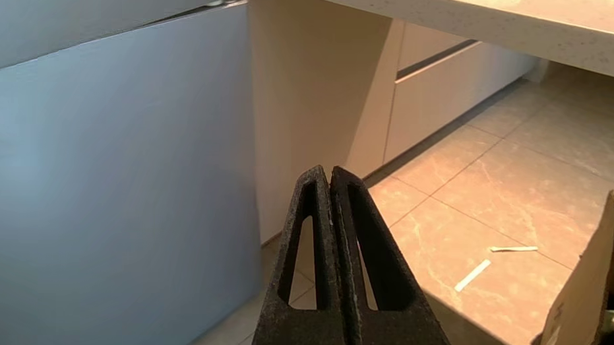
how far is the spot at pixel (546, 148) from the spot at pixel (509, 20) in real life
I need it in centimetres. A rough figure will do.
Answer: Approximately 140 cm
how far is the spot at pixel (355, 20) from the spot at pixel (260, 188) in real life
I need it in centimetres. A rough figure will do.
Answer: Approximately 46 cm
how far is the spot at pixel (134, 33) from the spot at pixel (335, 157) in real life
I need it in centimetres. A rough figure will do.
Answer: Approximately 72 cm
Quick one: depth of the spot at pixel (509, 20), in centimetres? A rough figure will do.
Answer: Approximately 48 cm
Camera-wise, the spot at pixel (546, 148) or the spot at pixel (335, 157), which is closer?
Answer: The spot at pixel (335, 157)
